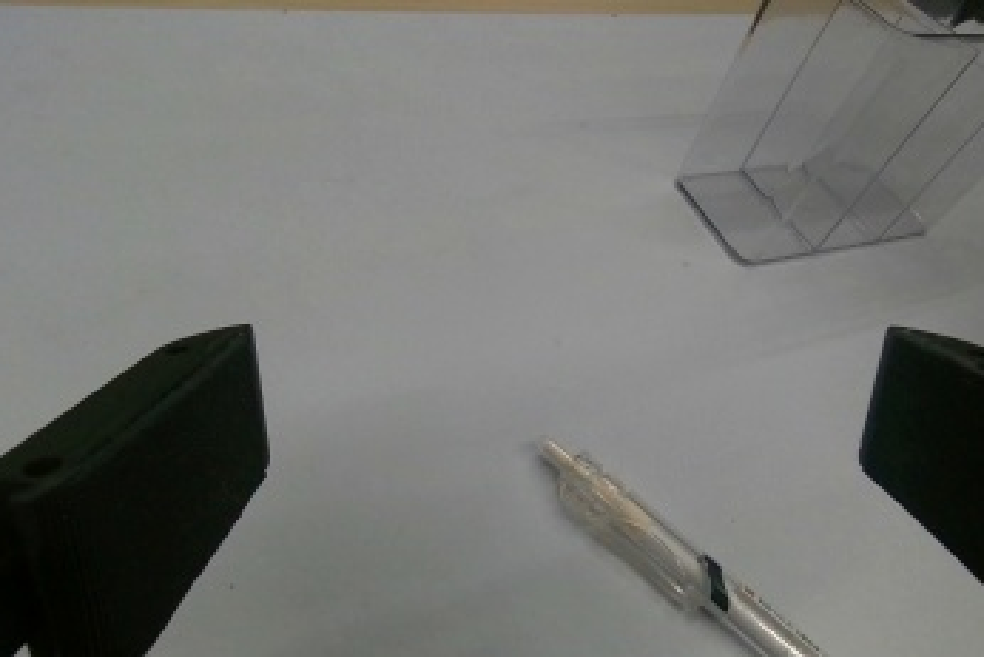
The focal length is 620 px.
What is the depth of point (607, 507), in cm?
17.8
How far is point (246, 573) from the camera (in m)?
0.150
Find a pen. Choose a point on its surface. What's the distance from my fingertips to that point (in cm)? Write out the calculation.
Where the fingertips would meet: pixel (578, 352), depth ≈ 11.2 cm
Pen: pixel (601, 504), depth ≈ 17.8 cm
Ahead = object depth − fingertip depth = 17.8 − 11.2 = 6.6 cm
Right of the fingertips ≈ 1.2 cm
Down from the fingertips ≈ 4.5 cm
Distance = √(ahead² + right² + down²) = √(6.6² + 1.2² + 4.5²) = 8.1 cm
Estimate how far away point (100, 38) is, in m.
0.265
